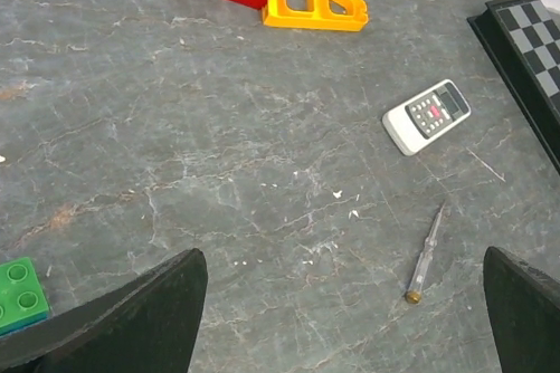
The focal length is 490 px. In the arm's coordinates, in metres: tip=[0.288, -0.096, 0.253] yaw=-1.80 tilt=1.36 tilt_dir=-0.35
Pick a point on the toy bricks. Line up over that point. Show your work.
Toy bricks: at (8, 297)
Going straight down, the gripper lands at: (171, 353)
Error right in the image ≈ -0.099 m
Error up in the image ≈ 0.014 m
Image right, in the arm's axes = (cos(yaw), sin(yaw)) = (cos(-1.80), sin(-1.80)) = (-0.227, -0.974)
Image up, in the arm's axes = (-sin(yaw), cos(yaw)) = (0.974, -0.227)
Move = error right × image right + error up × image up = -0.099 × (-0.227, -0.974) + 0.014 × (0.974, -0.227) = (0.036, 0.093) m
New position = tip + move = (0.288, -0.096) + (0.036, 0.093) = (0.324, -0.003) m
Length of the move = √(0.036² + 0.093²) = 0.100 m
Lined up before moving (within 0.02 m)? 0.100 ≥ 0.02, so no
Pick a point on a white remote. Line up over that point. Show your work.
White remote: at (426, 114)
Going straight down, the gripper lands at: (171, 353)
Error right in the image ≈ 0.236 m
Error up in the image ≈ 0.273 m
Image right, in the arm's axes = (cos(yaw), sin(yaw)) = (cos(-1.80), sin(-1.80)) = (-0.227, -0.974)
Image up, in the arm's axes = (-sin(yaw), cos(yaw)) = (0.974, -0.227)
Move = error right × image right + error up × image up = 0.236 × (-0.227, -0.974) + 0.273 × (0.974, -0.227) = (0.212, -0.292) m
New position = tip + move = (0.288, -0.096) + (0.212, -0.292) = (0.500, -0.388) m
Length of the move = √(0.212² + (-0.292)²) = 0.361 m
Lined up before moving (within 0.02 m)? 0.361 ≥ 0.02, so no
